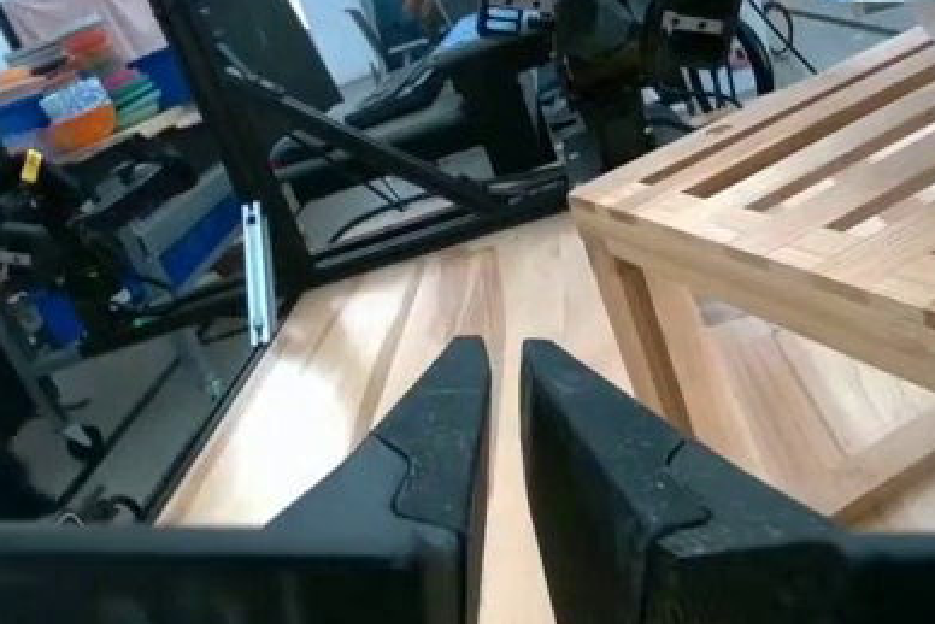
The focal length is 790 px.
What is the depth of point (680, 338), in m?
0.264
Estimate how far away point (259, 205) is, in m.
0.827
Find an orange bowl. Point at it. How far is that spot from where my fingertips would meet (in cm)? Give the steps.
Where the fingertips would meet: at (510, 373), depth ~ 10.9 cm
Orange bowl: at (80, 128), depth ~ 279.0 cm
Ahead = object depth - fingertip depth = 279.0 - 10.9 = 268.1 cm
Right of the fingertips ~ -127.0 cm
Down from the fingertips ~ -41.4 cm
Distance = sqrt(ahead**2 + right**2 + down**2) = sqrt(268.1**2 + (-127.0)**2 + (-41.4)**2) = 299.5 cm
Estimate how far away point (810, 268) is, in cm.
16.4
